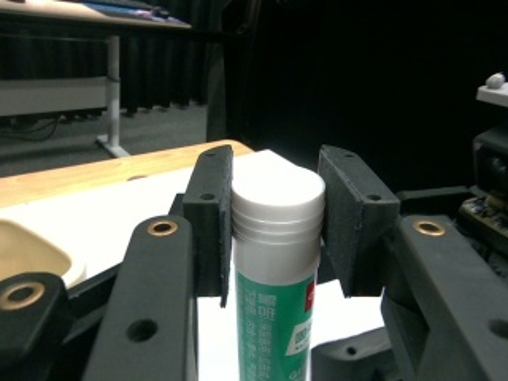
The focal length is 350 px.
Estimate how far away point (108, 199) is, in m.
0.426
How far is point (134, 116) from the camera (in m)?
2.379
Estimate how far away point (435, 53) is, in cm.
80.5
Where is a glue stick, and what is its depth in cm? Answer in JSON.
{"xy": [277, 199], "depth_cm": 8.6}
